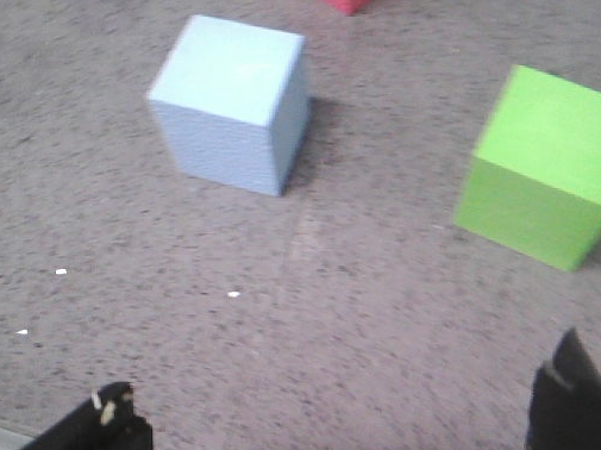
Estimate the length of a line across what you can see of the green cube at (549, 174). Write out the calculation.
Actual size ≈ 8.2 cm
Edge pixels: (522, 252), (581, 86)
Apparent size = √((581 - 522)² + (252 - 86)²) = 176 px
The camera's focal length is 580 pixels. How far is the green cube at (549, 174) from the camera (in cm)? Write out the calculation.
Depth = focal length · actual size / apparent size = 580 · 8.2 / 176 = 27.0 cm
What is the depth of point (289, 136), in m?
0.31
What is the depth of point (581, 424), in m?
0.09
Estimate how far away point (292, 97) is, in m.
0.30
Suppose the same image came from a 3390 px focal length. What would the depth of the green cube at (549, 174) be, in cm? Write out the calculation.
Depth = focal length · actual size / apparent size = 3390 · 8.2 / 176 = 157.9 cm
